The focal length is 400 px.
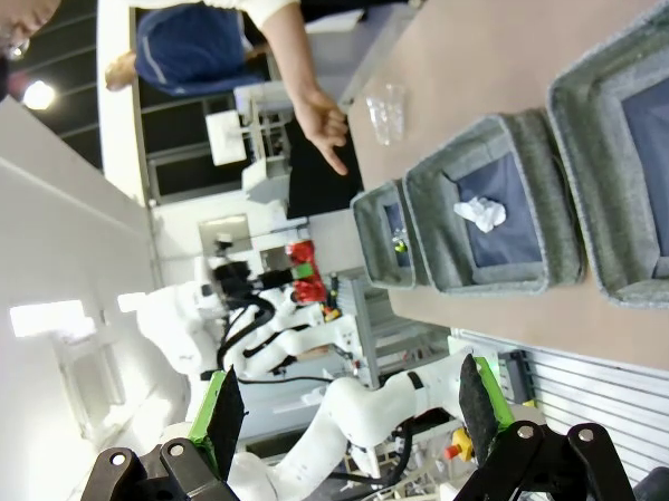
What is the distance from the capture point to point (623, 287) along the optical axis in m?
0.322

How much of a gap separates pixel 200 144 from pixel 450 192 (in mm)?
5869

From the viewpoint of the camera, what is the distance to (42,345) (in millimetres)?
1955

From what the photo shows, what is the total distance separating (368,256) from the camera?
103.3 centimetres

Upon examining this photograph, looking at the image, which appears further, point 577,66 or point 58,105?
point 58,105

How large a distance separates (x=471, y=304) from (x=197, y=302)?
0.504 metres

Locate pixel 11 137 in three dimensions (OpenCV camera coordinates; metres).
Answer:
(-2.073, -0.756, 1.967)

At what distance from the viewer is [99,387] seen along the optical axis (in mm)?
2576

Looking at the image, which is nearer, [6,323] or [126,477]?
[126,477]

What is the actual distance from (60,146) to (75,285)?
1.198m

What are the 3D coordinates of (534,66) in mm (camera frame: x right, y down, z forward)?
(253, -234, 437)

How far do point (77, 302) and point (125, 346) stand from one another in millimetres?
950

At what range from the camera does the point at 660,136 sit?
28.6 centimetres

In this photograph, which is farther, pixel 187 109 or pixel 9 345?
pixel 187 109

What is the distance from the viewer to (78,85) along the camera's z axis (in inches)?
205.05

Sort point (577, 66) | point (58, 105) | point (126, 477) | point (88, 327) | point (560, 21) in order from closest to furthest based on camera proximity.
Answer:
point (126, 477) < point (577, 66) < point (560, 21) < point (88, 327) < point (58, 105)

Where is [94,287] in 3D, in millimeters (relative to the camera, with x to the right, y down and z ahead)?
(-2044, 299, 3055)

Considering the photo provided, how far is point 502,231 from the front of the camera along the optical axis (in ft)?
1.926

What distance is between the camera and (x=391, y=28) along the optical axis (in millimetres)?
2713

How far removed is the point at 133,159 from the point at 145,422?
154.24 inches

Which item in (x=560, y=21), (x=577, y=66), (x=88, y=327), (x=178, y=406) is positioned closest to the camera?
(x=577, y=66)

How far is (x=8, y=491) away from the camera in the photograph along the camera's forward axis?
1151 mm

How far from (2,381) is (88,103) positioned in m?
5.357
